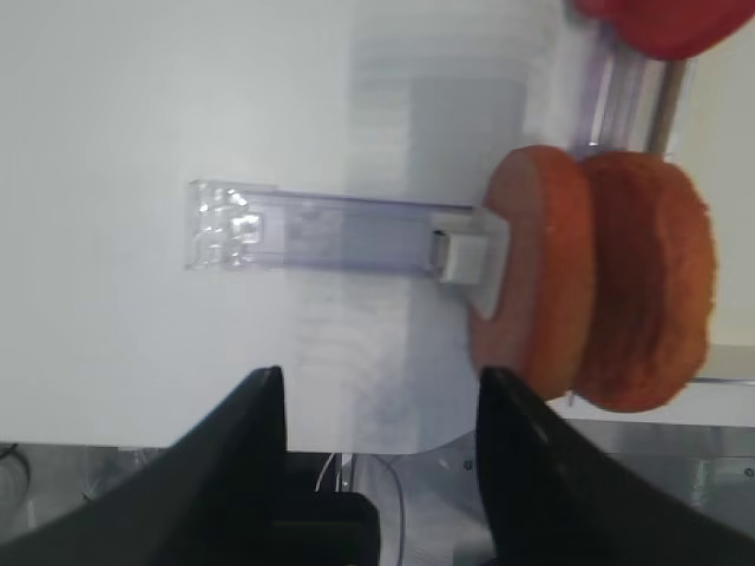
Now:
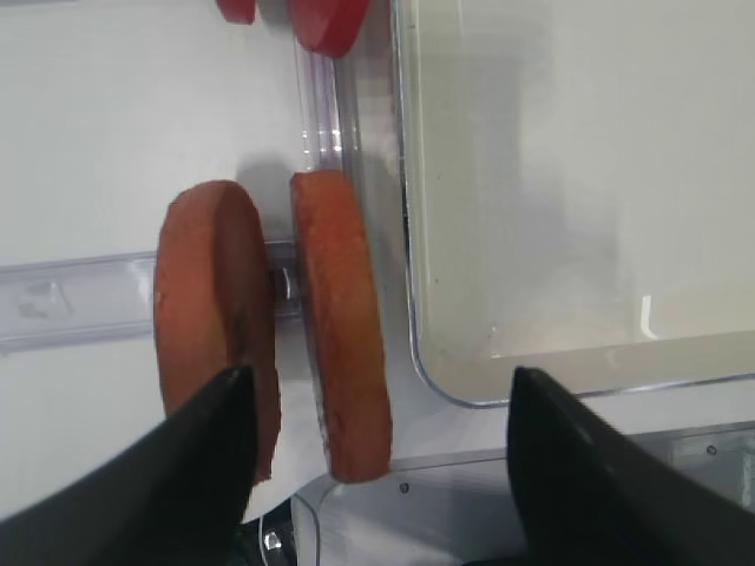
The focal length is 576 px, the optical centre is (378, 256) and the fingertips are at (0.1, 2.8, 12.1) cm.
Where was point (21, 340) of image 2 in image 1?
[284, 258]
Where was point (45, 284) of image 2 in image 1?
[317, 213]
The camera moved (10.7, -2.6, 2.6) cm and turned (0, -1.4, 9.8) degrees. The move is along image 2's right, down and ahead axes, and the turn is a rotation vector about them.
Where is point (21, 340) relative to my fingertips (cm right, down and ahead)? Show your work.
In image 1: (284, 258)
Lens distortion: small
With the camera's turn undone = (284, 258) rotated by (0, 1.4, -9.8) degrees = (300, 273)
Disparity in x = 300 − 21 = 279 px
Pixels from centre = 300 − 378 = -78 px
Depth = (focal length × move right − pixels from centre × move ahead) / disparity = (576 × 10.7 − (-78) × 2.6) / 279 = (6163.2 − (-202.8)) / 279 = 6366 / 279 = 22.8 cm
Right of the camera = (x − centre x) × depth / focal length = (21 − 378) × 22.8 / 576 = -14.1 cm
Down from the camera = (y − centre y) × depth / focal length = (340 − 256) × 22.8 / 576 = 3.3 cm
From the fingertips = (right, down, depth) − fingertips = (-14.1, 3.3, 22.8) − (0.1, 2.8, 12.1) = (-14.2, 0.5, 10.7) cm
Between the fingers? no
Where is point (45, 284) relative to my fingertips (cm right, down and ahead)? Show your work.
In image 1: (317, 213)
Lens distortion: small
With the camera's turn undone = (317, 213) rotated by (0, 1.4, -9.8) degrees = (325, 223)
Disparity in x = 325 − 45 = 280 px
Pixels from centre = 325 − 378 = -53 px
Depth = (focal length × move right − pixels from centre × move ahead) / disparity = (576 × 10.7 − (-53) × 2.6) / 280 = (6163.2 − (-137.8)) / 280 = 6301 / 280 = 22.5 cm
Right of the camera = (x − centre x) × depth / focal length = (45 − 378) × 22.5 / 576 = -13.0 cm
Down from the camera = (y − centre y) × depth / focal length = (284 − 256) × 22.5 / 576 = 1.1 cm
From the fingertips = (right, down, depth) − fingertips = (-13.0, 1.1, 22.5) − (0.1, 2.8, 12.1) = (-13.1, -1.7, 10.4) cm
Between the fingers? no
